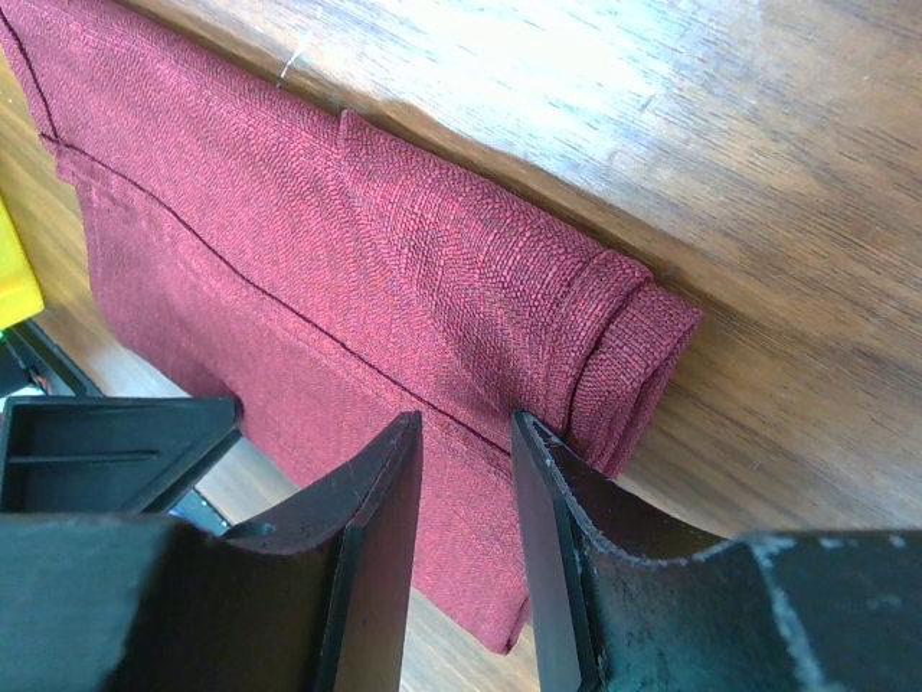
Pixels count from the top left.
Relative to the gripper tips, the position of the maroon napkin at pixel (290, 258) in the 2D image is higher.
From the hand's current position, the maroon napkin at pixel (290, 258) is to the left.
